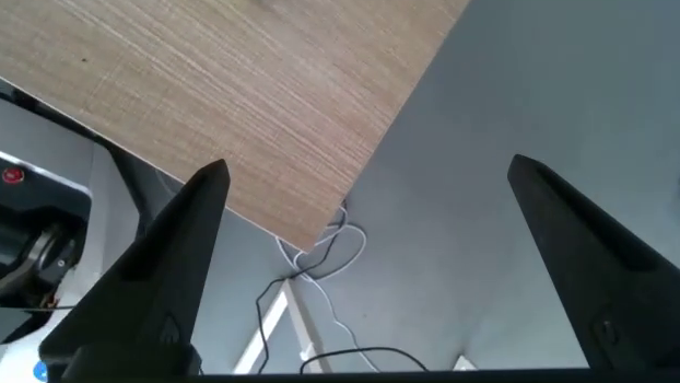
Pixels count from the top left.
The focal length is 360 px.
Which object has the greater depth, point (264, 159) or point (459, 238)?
point (459, 238)

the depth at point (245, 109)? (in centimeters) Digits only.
27.7

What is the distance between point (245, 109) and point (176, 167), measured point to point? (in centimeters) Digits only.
6.8

